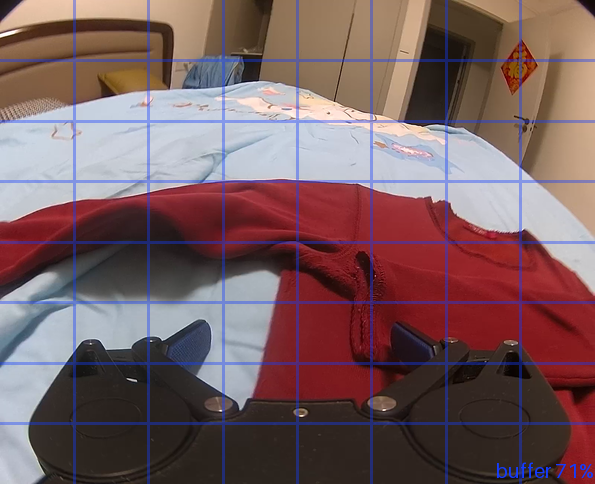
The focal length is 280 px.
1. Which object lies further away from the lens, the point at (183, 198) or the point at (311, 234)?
the point at (311, 234)
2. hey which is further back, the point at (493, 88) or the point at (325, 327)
the point at (493, 88)
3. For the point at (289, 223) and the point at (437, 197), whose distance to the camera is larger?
the point at (437, 197)
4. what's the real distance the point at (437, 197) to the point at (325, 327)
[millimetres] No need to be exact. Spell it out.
three hundred forty-five millimetres
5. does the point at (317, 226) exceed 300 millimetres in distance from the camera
no
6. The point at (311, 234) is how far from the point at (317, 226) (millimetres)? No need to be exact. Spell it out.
thirty-seven millimetres
